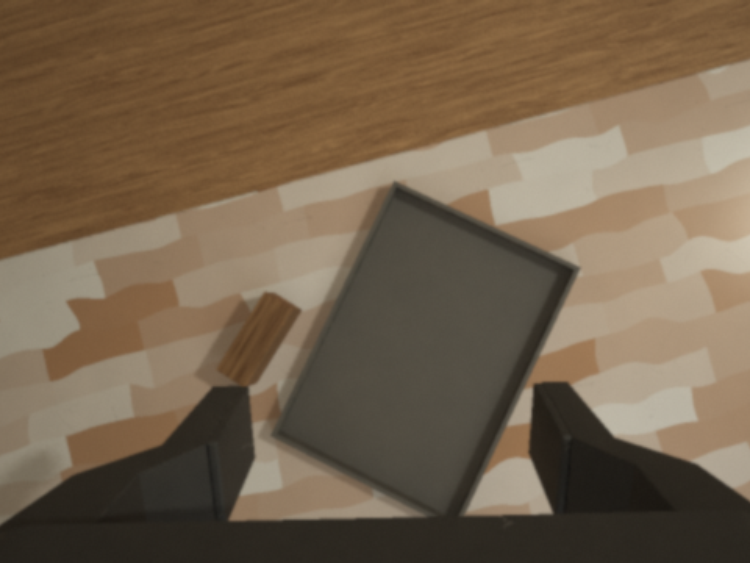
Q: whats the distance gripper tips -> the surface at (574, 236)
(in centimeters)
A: 34.8
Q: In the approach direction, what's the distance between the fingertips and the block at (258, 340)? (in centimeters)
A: 27.9
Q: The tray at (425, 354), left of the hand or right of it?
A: right
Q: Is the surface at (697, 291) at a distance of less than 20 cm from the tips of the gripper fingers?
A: Nope
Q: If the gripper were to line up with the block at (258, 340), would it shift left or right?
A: left
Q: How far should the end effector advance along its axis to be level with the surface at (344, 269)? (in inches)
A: 12.6
